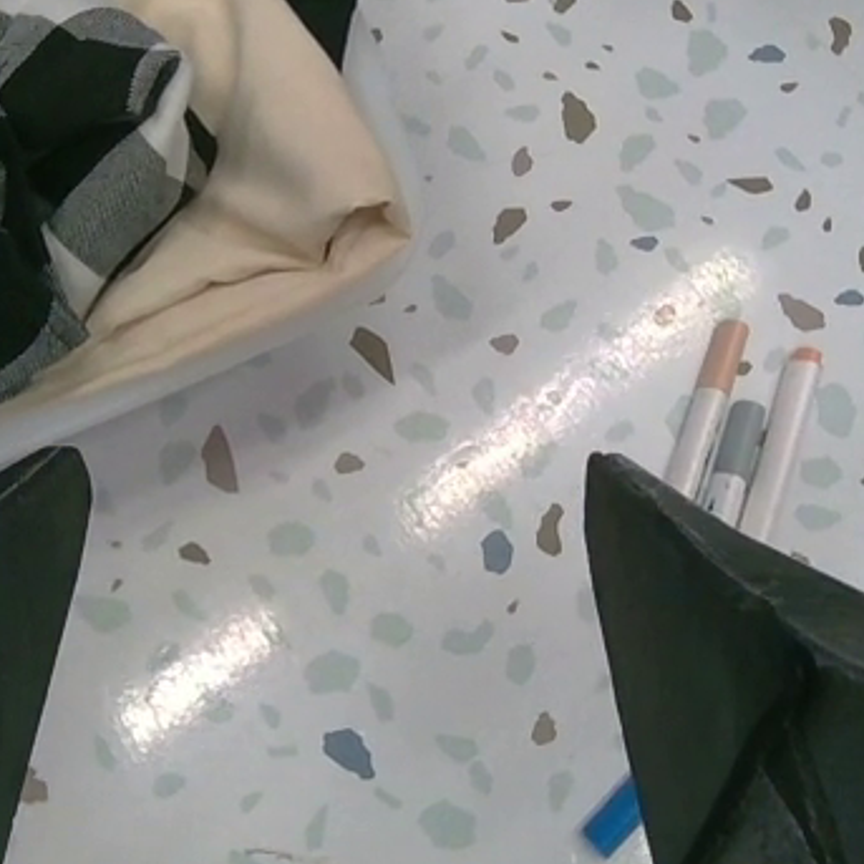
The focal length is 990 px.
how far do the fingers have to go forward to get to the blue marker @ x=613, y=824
About 1.1 centimetres along the axis.

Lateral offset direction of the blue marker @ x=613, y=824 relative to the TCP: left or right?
Right!

